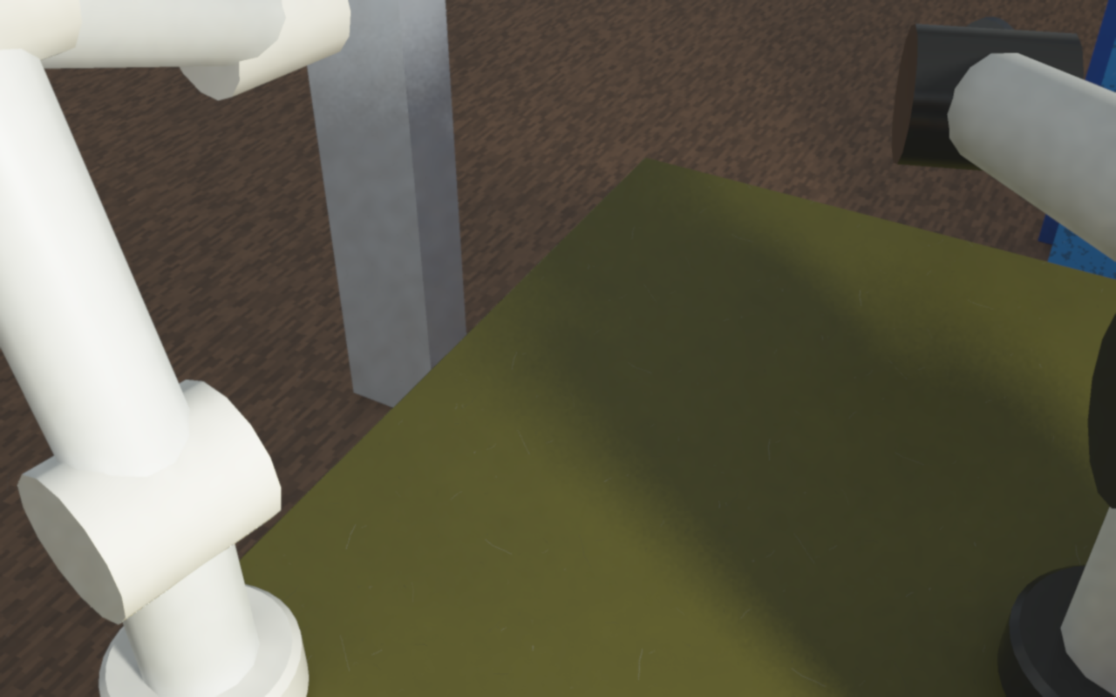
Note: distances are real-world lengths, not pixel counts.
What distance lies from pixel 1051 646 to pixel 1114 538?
82mm

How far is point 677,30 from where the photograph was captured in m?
3.12

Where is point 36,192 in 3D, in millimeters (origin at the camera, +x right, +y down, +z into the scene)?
(-192, -57, 434)

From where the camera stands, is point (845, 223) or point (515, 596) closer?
point (515, 596)

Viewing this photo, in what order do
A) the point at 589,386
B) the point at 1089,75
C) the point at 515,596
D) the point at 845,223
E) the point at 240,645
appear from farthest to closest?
1. the point at 1089,75
2. the point at 845,223
3. the point at 589,386
4. the point at 515,596
5. the point at 240,645

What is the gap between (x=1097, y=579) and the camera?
1.807 ft

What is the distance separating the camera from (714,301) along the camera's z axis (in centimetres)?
87.9

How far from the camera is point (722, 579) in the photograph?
0.67m

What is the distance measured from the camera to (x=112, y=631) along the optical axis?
157.5 centimetres

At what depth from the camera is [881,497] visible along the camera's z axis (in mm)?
718

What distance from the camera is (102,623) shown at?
1.58 m

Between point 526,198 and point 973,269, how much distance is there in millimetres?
1609

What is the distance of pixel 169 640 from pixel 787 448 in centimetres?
39.4

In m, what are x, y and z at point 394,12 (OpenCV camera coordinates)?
(-0.204, -0.419, 1.475)

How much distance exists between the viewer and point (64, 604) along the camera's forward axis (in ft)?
5.29

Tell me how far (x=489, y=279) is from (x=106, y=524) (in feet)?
5.78

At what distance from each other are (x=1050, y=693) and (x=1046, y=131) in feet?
0.90

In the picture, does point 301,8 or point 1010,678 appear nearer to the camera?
point 1010,678

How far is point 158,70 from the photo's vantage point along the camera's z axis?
9.654 ft

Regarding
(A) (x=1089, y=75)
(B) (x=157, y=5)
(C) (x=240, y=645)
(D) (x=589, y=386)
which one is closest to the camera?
(B) (x=157, y=5)

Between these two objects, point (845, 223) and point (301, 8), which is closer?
point (301, 8)

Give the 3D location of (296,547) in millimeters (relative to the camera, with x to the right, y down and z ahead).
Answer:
(-152, 116, 687)

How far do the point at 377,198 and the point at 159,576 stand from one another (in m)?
1.23
